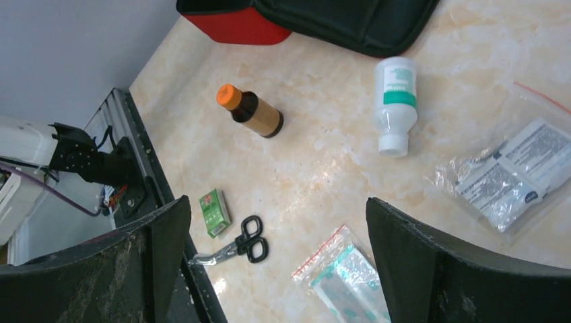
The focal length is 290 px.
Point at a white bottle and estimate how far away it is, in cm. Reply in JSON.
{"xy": [395, 70], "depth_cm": 29.9}
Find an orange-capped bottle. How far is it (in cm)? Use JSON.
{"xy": [254, 114], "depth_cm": 37.4}
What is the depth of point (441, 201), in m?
0.282
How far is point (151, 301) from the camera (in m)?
0.104
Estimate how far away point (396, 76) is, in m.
0.296
